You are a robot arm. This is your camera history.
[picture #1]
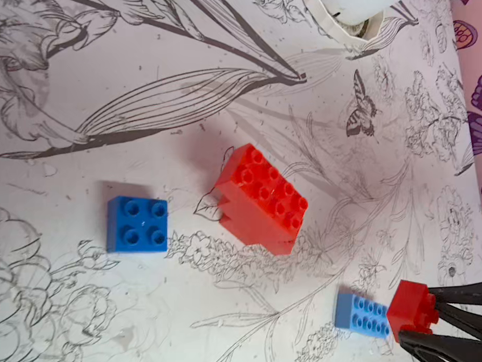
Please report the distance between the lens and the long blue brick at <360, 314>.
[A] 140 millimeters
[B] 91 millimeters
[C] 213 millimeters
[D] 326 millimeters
[D]
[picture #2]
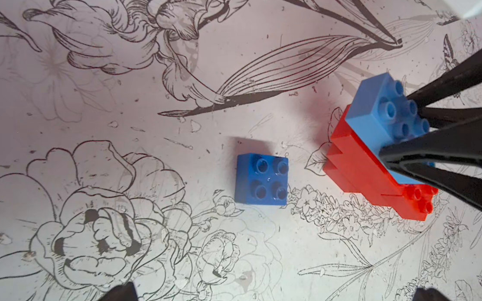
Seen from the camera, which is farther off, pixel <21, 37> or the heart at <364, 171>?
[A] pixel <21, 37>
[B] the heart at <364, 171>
[B]
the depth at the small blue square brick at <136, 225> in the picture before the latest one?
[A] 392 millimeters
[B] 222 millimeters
[B]
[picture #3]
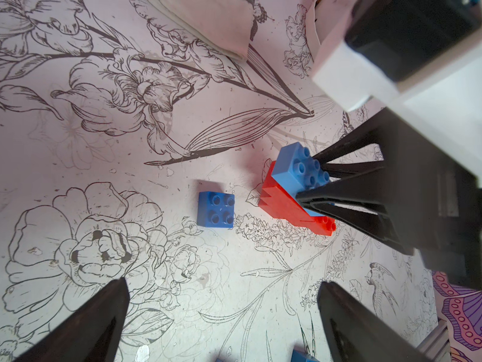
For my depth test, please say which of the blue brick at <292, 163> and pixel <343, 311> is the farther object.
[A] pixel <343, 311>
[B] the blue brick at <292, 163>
[B]
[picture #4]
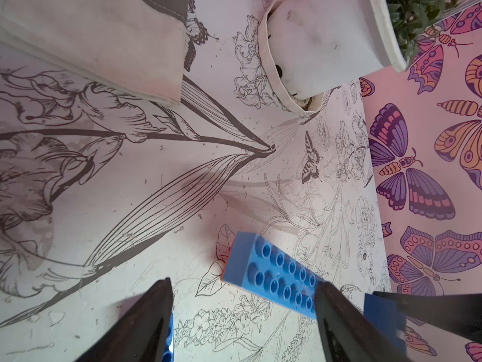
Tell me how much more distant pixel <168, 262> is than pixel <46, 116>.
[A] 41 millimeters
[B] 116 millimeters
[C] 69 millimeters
[A]
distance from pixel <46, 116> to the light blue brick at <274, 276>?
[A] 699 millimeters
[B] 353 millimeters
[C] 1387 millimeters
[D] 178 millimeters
[D]
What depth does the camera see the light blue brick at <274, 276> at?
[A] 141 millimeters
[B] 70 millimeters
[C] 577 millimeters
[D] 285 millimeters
[A]
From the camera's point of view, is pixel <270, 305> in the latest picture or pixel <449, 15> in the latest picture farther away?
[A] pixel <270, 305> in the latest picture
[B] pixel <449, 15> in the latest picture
[B]
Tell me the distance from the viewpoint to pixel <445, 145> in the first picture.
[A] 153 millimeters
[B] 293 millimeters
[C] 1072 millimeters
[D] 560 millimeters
[D]
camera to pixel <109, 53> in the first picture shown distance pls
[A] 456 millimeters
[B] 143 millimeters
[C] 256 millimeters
[C]
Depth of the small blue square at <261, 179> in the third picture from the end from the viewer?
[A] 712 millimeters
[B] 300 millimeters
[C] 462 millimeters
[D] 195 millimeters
[D]
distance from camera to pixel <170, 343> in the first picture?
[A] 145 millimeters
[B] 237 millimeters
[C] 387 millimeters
[B]
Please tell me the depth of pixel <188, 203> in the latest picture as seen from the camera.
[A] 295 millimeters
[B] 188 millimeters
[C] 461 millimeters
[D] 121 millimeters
[B]
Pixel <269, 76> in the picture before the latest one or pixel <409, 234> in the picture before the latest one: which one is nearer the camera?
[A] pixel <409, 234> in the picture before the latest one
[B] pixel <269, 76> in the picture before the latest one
[A]
